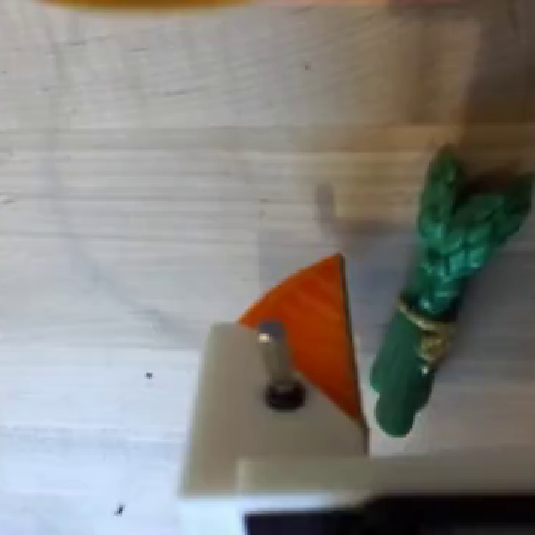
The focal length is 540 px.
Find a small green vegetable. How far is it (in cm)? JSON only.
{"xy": [437, 303], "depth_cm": 18.3}
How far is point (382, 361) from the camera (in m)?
0.201
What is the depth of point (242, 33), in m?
0.182
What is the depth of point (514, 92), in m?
0.177
